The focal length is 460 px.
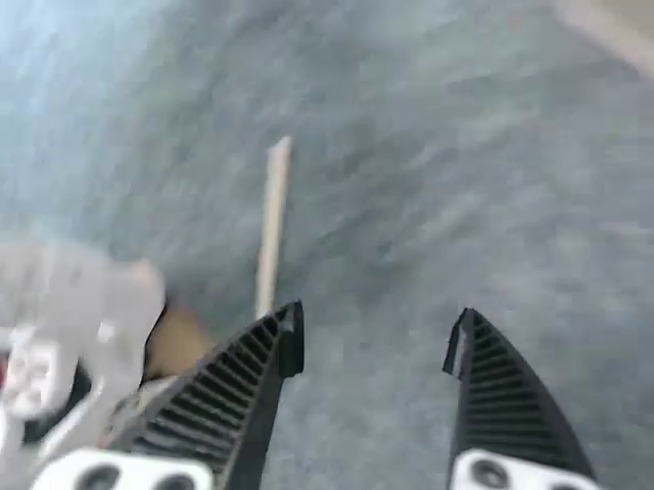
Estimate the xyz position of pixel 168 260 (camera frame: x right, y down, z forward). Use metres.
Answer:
(-0.091, 0.008, 0.249)

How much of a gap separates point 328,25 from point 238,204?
0.387 feet

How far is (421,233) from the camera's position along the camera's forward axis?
0.230 metres

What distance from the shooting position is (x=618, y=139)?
0.741ft

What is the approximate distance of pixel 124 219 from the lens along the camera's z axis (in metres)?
0.259

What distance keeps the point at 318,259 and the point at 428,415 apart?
0.091 m

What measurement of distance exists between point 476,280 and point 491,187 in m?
0.048

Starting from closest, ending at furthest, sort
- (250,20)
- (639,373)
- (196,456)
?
(196,456) → (639,373) → (250,20)

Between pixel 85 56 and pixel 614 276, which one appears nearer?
pixel 614 276

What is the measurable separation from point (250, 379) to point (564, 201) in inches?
7.23

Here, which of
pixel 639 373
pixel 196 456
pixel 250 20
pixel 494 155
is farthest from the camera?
pixel 250 20

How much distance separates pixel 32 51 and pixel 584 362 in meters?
0.369

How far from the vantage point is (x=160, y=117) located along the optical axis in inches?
10.68

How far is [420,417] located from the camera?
8.29 inches

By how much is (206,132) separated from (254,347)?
18.6 centimetres

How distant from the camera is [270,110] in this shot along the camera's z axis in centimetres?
26.1

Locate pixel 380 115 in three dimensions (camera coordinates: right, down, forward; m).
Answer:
(0.024, -0.070, 0.250)

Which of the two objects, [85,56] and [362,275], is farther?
[85,56]

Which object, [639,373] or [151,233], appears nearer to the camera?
[639,373]

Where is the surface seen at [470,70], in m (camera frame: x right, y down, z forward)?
(0.072, -0.094, 0.248)

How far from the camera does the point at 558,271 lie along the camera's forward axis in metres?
0.215

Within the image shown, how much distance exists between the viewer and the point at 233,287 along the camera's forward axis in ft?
0.784

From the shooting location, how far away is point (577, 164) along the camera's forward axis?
22.5 cm
